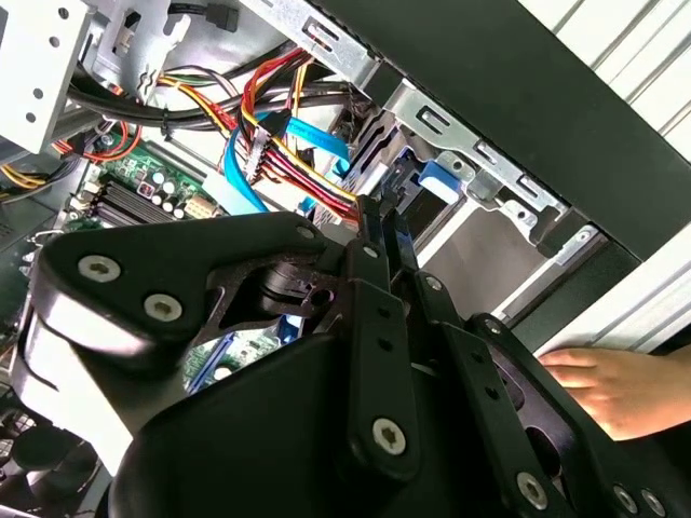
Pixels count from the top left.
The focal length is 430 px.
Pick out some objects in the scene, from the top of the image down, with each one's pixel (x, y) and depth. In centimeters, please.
- black cable bundle: [83, 90]; 21.5 cm
- green motherboard: [140, 187]; 31.4 cm

